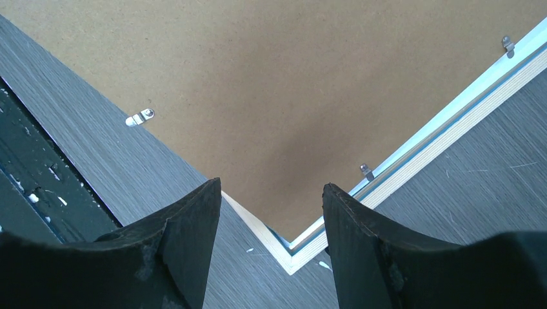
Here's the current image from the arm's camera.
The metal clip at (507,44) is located 11.9 inches from the end effector's fingertips.
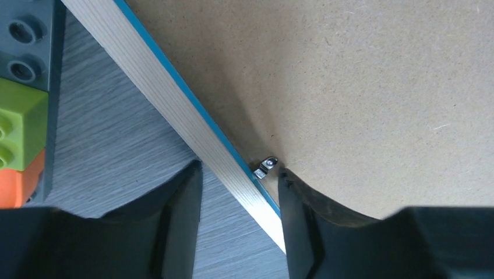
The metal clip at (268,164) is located 0.7 inches from the end effector's fingertips.
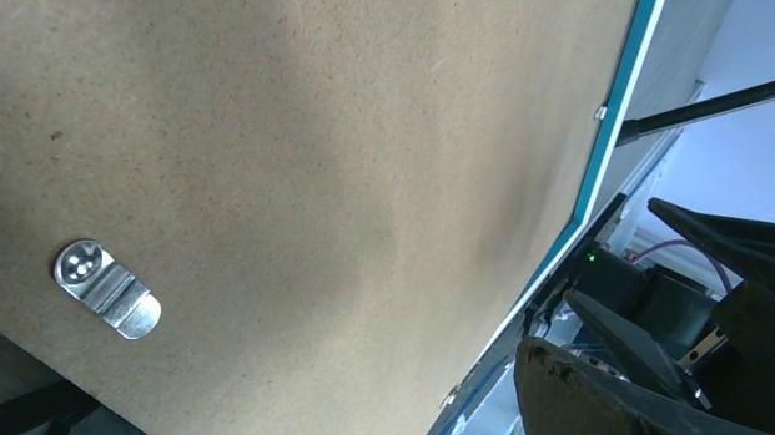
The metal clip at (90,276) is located 3.0 inches from the end effector's fingertips.
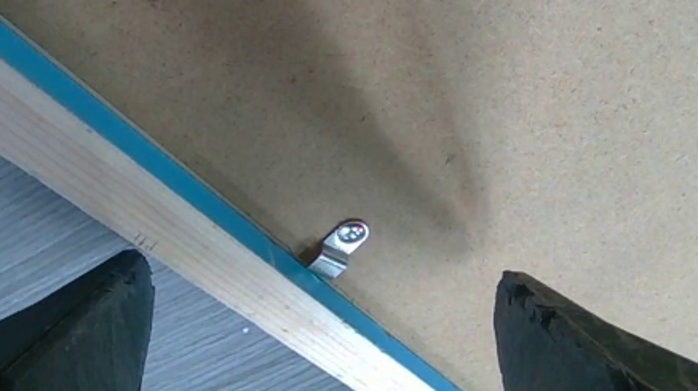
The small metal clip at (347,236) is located 0.5 inches from the end effector's fingertips.
